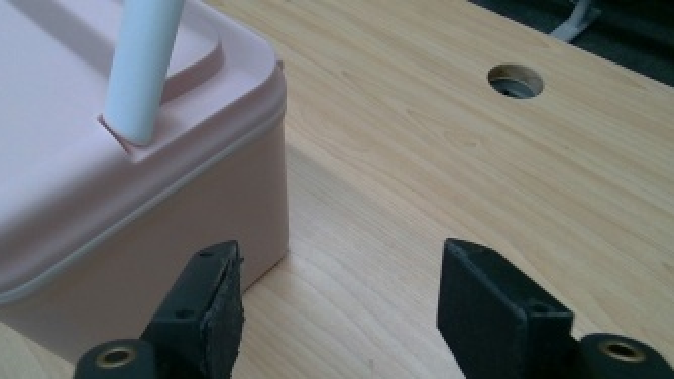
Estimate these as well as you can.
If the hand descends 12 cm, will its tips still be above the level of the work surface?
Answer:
yep
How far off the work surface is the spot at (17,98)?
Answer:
15.7 cm
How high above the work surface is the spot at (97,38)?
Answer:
15.7 cm
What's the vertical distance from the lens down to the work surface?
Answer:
26.3 cm
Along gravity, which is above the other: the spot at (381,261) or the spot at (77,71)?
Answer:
the spot at (77,71)
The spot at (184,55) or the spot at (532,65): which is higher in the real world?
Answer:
the spot at (184,55)
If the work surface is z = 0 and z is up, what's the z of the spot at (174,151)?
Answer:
14.3 cm
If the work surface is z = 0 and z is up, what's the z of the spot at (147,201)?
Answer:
13.2 cm
